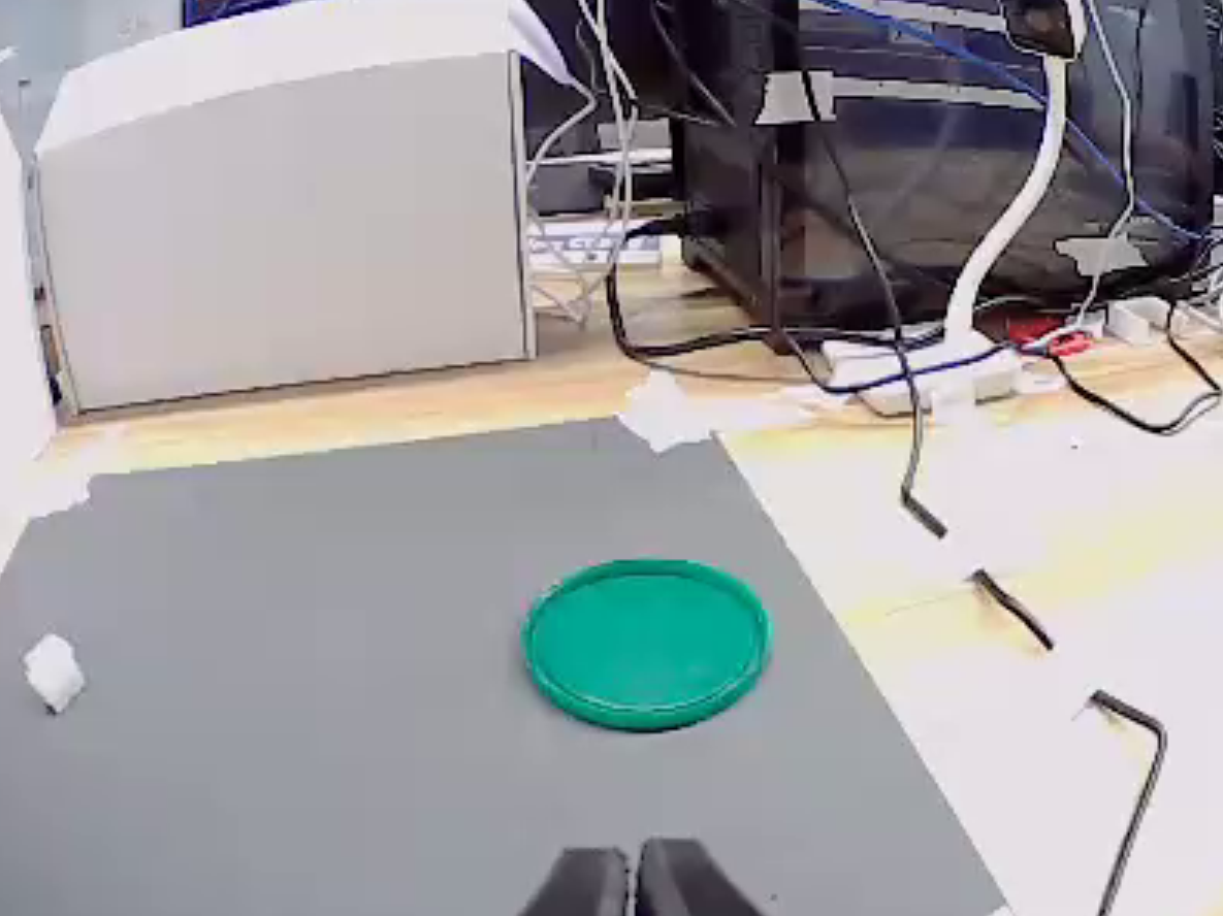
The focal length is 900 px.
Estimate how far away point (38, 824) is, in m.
0.177
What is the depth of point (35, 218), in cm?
43.1
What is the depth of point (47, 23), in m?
3.085
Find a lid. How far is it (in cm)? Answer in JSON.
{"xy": [645, 642], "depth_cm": 29.5}
